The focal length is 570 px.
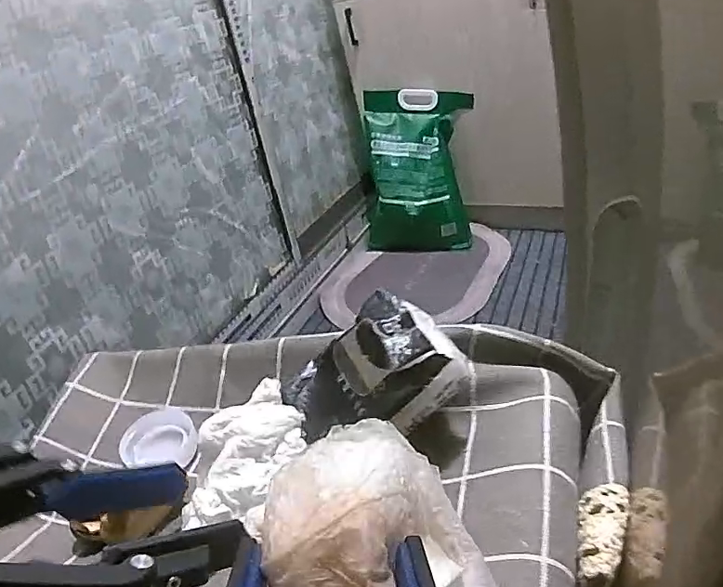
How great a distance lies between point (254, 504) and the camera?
0.674 ft

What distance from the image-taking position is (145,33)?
2.654 ft

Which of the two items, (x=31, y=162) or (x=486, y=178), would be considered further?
(x=486, y=178)

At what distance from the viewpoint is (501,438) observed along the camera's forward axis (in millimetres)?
217

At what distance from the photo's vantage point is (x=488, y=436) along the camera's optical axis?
22.2 cm

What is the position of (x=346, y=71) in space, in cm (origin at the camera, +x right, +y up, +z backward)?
(-3.6, 63.7, -154.2)

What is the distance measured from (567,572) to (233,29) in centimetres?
108.4

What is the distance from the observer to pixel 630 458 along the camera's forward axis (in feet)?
0.68

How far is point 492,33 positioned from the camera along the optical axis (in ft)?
4.09

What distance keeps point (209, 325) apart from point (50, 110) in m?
0.48

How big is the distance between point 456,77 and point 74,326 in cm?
105.8

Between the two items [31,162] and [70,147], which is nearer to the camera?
[31,162]

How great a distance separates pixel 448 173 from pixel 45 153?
971 millimetres

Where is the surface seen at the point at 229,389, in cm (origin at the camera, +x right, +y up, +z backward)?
(-6.8, -4.8, -28.3)

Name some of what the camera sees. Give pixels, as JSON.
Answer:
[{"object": "crumpled clear plastic bag", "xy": [346, 522]}]

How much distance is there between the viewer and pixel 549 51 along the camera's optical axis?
121.4 centimetres

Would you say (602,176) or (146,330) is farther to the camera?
(146,330)

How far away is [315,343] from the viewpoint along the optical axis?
0.906ft
